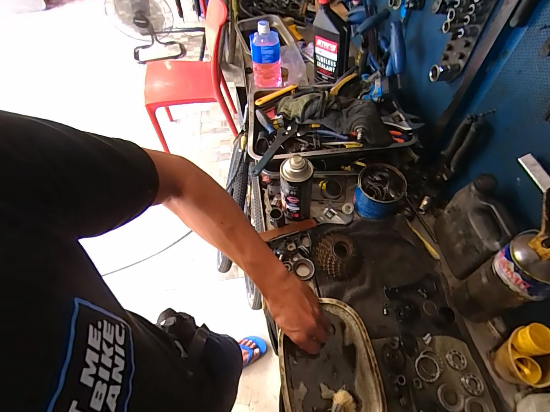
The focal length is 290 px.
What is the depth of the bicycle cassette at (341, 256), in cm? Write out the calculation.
Opposite edges: (337, 232), (337, 280)
Actual size ≈ 9.9 cm
Size in the image = 280 − 232 = 48 px
Depth = focal length × actual size / size in the image = 290 × 9.9 / 48 = 59.8 cm
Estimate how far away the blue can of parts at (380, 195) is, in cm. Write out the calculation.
Opposite edges: (380, 163), (380, 219)
Actual size ≈ 12.7 cm
Size in the image = 219 − 163 = 56 px
Depth = focal length × actual size / size in the image = 290 × 12.7 / 56 = 65.8 cm
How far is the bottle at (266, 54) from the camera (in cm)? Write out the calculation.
Opposite edges: (263, 20), (267, 88)
Actual size ≈ 19.7 cm
Size in the image = √((267 − 263)² + (88 − 20)²) = 68 px
Depth = focal length × actual size / size in the image = 290 × 19.7 / 68 = 84.0 cm
